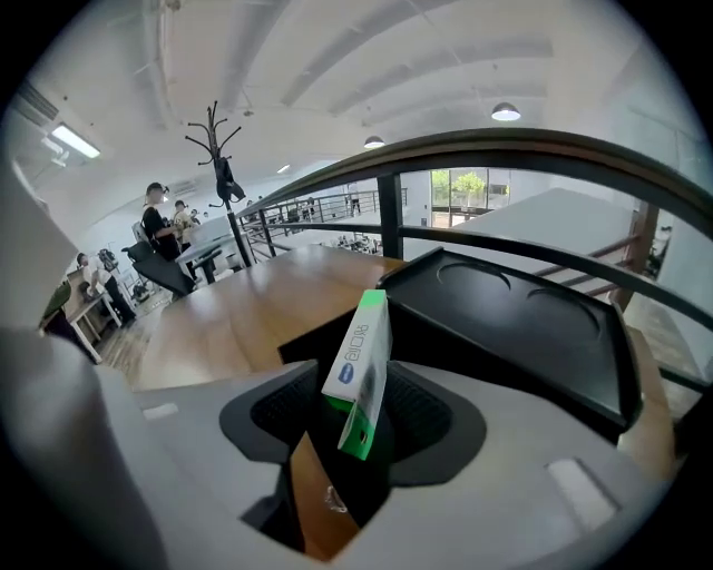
> Find the depth of the package. Measure in inches. No need to be exact. Format: JSON
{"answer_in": 4}
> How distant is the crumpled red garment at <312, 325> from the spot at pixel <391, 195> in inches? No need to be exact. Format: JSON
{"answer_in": null}
